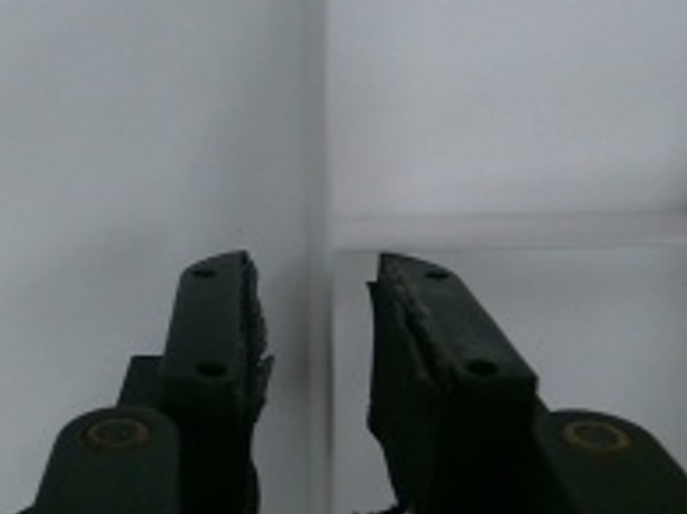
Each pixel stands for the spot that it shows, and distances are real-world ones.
Pixel (674, 279) to pixel (142, 223), how far? Round it.
0.09 m
Pixel (660, 1) to pixel (68, 174), how far? Round it.
0.10 m
Pixel (494, 47) to pixel (551, 434), how far? Round it.
0.07 m
camera to pixel (170, 114) distance pls
Round it.
0.12 m
